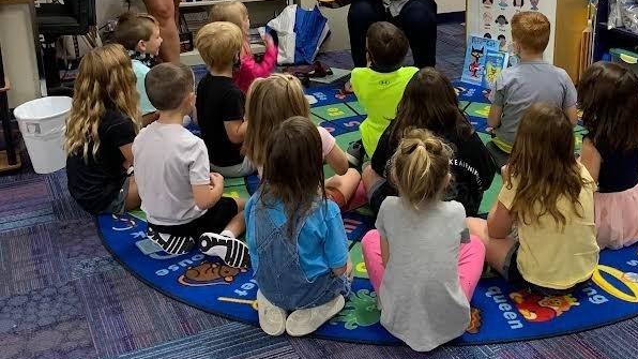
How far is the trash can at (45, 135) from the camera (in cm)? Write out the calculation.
Opposite edges: (43, 96), (43, 174)
Physical span ~ 36.0 cm
Span in pixels = 174 - 96 = 78 px
Focal length ~ 780 px
Depth = focal length * physical span / span in pixels = 780 * 36.0 / 78 = 360.0 cm
